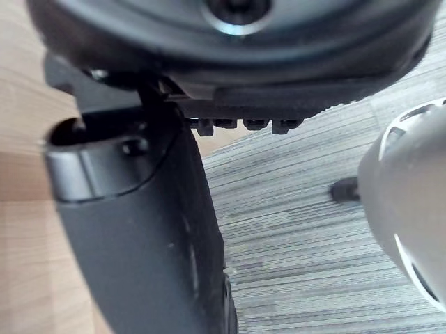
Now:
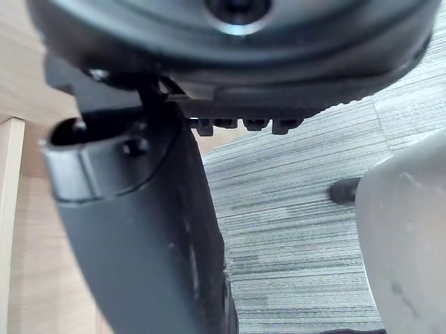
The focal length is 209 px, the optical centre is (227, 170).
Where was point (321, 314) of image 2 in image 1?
[331, 316]
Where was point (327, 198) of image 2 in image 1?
[329, 200]
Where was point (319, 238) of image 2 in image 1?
[323, 241]
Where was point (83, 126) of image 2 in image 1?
on the gripper
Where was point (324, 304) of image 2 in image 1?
[333, 306]
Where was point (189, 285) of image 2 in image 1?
on the gripper
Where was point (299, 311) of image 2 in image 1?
[308, 315]
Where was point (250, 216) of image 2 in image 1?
[251, 223]
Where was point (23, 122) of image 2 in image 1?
out of view
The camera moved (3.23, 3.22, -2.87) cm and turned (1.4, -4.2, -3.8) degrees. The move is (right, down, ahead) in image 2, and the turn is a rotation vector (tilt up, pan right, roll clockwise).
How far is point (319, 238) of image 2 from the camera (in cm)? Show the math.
Match in image 1: (323, 241)
Lens distortion: small
With the camera's turn undone = (323, 241) rotated by (-1.4, 4.2, 3.8) degrees = (338, 257)
Disparity in x = 338 − 319 = 19 px
Pixels from centre = 338 − 227 = 111 px
Depth = (focal length × move right − pixels from centre × move ahead) / disparity = (209 × 3.23 − 111 × (-2.87)) / 19 = (675.07 − (-318.57)) / 19 = 993.64 / 19 = 52.3 cm
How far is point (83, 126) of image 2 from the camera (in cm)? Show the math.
Match in image 1: it moves with the camera, so can't triangulate
Depth by eye ≈ 5.3 cm
